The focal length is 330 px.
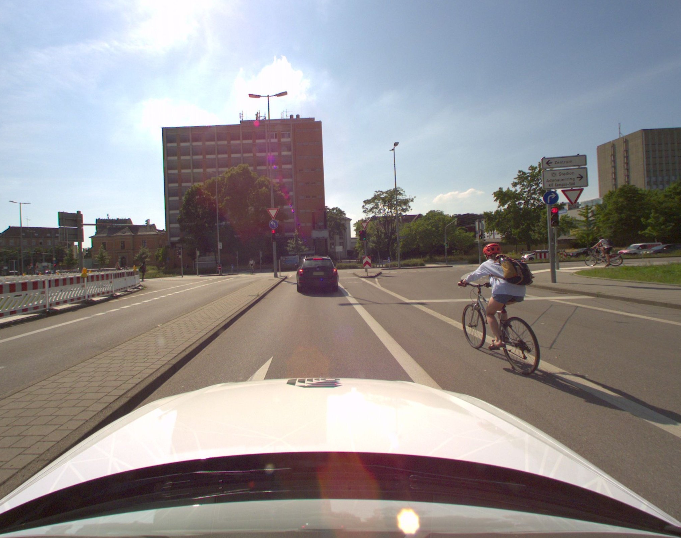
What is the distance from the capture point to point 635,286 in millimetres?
12235

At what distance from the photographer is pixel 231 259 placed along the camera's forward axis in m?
72.3

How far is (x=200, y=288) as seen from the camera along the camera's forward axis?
16.3m

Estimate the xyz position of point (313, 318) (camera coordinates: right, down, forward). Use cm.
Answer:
(-69, 115, 778)

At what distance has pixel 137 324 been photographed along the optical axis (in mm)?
7253

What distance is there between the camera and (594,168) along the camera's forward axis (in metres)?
14.0

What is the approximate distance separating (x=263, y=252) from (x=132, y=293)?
4406 cm

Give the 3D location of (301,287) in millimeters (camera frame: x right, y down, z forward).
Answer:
(-1691, 758, 13483)

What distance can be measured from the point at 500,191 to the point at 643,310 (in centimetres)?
5197

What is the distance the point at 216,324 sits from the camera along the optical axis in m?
6.45

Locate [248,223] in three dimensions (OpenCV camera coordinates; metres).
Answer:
(-16.78, -8.12, 57.07)

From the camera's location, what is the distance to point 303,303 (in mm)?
10132

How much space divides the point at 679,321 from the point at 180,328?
33.1 ft

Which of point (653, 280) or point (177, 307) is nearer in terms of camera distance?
point (177, 307)

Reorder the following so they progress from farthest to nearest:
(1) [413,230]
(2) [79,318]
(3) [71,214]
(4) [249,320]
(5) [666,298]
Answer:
1. (1) [413,230]
2. (3) [71,214]
3. (5) [666,298]
4. (2) [79,318]
5. (4) [249,320]

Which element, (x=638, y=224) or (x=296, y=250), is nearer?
(x=296, y=250)

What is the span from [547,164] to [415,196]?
6393 centimetres

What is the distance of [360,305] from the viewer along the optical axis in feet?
31.9

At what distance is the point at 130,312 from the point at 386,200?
69612mm

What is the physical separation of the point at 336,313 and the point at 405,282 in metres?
9.59

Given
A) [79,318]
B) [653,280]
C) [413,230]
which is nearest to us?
[79,318]

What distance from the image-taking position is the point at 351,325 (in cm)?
694

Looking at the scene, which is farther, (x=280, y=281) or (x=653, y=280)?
(x=280, y=281)
